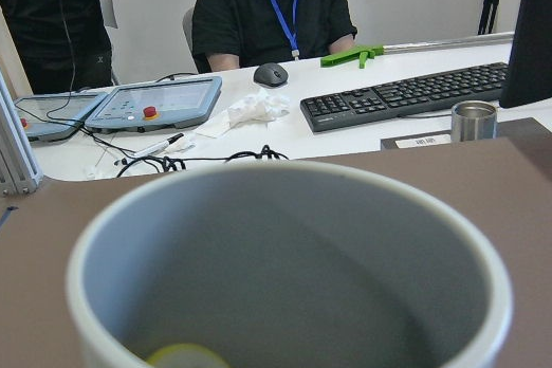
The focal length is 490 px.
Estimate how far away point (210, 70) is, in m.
1.526
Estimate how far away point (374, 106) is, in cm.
96.0
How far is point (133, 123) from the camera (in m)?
1.086
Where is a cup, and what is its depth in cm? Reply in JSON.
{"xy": [332, 280], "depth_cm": 14.6}
